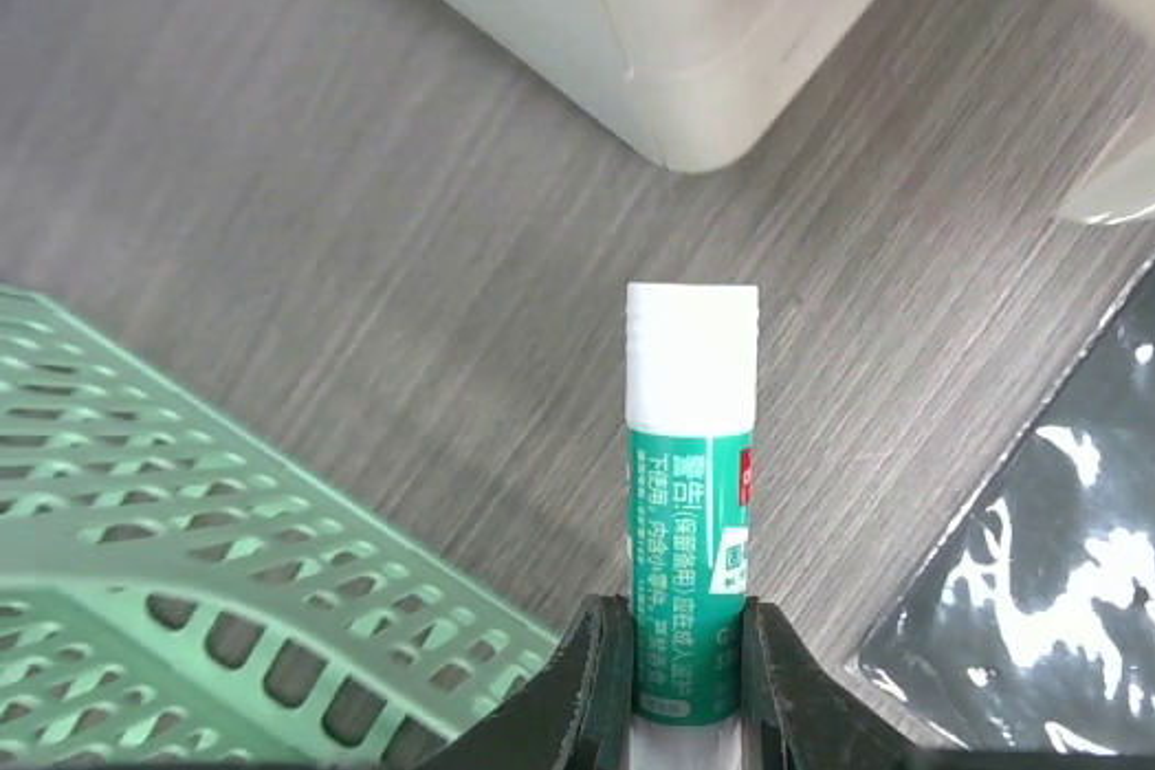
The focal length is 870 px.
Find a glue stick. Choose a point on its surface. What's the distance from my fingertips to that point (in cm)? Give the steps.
Where the fingertips would meet: at (686, 616), depth ≈ 14.9 cm
Glue stick: at (691, 335), depth ≈ 12.0 cm
Ahead = object depth - fingertip depth = 12.0 - 14.9 = -2.9 cm
Right of the fingertips ≈ 0.1 cm
Down from the fingertips ≈ -4.3 cm
Total distance = √(ahead² + right² + down²) = √((-2.9)² + 0.1² + (-4.3)²) = 5.2 cm
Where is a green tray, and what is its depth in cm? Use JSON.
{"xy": [368, 661], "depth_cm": 19.8}
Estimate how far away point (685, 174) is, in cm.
26.5
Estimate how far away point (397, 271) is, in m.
0.273
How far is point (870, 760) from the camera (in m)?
0.079
